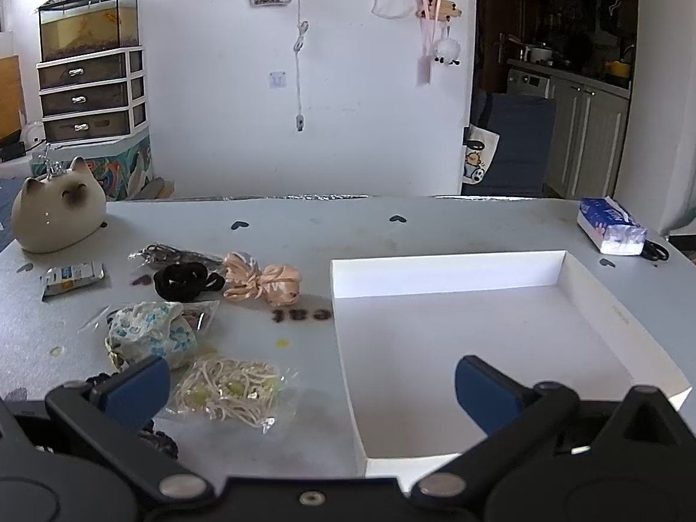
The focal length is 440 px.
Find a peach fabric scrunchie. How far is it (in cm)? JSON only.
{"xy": [278, 284], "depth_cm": 50.6}
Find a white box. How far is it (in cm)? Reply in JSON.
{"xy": [532, 313], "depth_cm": 48.1}
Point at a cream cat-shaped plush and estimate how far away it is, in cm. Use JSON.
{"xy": [57, 211], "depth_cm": 60.8}
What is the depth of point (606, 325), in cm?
42.8
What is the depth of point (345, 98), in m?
1.475
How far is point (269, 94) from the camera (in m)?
1.464
